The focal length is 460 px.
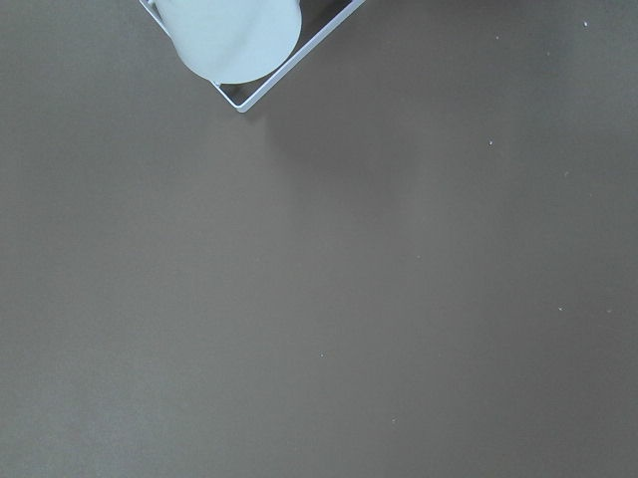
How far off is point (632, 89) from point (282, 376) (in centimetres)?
33.7

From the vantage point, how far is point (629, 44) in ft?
1.112

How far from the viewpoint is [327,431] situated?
13.93 inches

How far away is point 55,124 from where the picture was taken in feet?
1.170

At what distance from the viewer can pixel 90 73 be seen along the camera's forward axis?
0.355 m

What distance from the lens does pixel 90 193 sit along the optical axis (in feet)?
1.171

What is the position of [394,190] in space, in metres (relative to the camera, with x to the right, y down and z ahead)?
(0.056, -0.038, 0.348)

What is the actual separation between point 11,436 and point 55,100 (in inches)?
10.49

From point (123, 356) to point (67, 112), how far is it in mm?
193

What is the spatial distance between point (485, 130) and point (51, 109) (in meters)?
0.331

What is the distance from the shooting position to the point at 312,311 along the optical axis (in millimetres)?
352

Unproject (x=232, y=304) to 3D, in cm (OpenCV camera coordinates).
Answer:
(-6.6, 4.8, 35.5)

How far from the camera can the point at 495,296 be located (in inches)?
13.65

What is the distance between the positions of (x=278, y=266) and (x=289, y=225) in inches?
1.27

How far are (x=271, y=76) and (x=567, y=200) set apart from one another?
0.237m

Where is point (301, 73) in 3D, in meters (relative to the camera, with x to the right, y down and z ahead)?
(-0.013, -0.127, 0.349)

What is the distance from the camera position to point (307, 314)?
353mm

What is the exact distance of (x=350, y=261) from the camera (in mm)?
350
